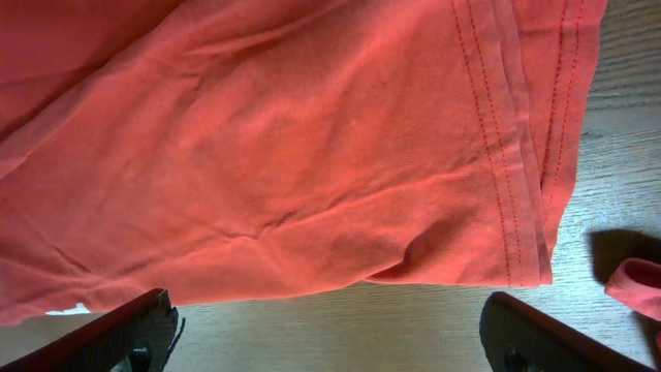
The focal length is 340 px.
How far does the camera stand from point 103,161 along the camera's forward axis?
0.22 metres

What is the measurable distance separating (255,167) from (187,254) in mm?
93

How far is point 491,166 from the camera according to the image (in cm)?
17.6

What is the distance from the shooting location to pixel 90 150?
0.22 metres

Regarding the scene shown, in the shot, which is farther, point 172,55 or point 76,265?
point 76,265

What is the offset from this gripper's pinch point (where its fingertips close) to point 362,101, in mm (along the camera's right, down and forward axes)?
(18, -78, 80)

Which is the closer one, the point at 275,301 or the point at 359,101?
the point at 359,101

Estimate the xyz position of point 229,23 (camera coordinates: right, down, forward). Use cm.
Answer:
(-5.0, -8.2, 17.0)

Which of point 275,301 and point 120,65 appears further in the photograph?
point 275,301

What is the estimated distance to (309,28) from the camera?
16.4cm

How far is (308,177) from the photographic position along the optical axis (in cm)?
19.7

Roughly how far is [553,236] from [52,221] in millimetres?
343

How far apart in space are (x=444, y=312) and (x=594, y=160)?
0.414 feet

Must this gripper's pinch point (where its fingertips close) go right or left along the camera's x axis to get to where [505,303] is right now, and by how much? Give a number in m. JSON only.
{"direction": "right", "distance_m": 0.046}

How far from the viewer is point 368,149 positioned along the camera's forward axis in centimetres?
18.4

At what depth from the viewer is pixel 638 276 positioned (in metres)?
0.17

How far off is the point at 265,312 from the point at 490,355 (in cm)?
19.4

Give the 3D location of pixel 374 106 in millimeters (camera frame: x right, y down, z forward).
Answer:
(24, -40, 174)

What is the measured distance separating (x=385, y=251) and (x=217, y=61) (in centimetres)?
14.6

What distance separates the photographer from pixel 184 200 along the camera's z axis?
222mm

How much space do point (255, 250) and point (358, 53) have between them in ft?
0.46

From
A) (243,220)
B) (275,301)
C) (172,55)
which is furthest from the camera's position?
(275,301)

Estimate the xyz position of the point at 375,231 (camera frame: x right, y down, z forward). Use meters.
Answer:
(0.029, 0.029, 0.204)

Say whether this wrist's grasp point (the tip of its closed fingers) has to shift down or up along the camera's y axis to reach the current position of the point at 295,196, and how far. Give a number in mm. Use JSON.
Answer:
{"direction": "up", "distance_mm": 27}

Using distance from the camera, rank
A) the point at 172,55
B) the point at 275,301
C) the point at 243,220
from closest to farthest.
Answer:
the point at 172,55, the point at 243,220, the point at 275,301

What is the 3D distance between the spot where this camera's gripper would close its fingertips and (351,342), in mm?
179

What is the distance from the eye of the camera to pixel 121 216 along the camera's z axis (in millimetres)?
239
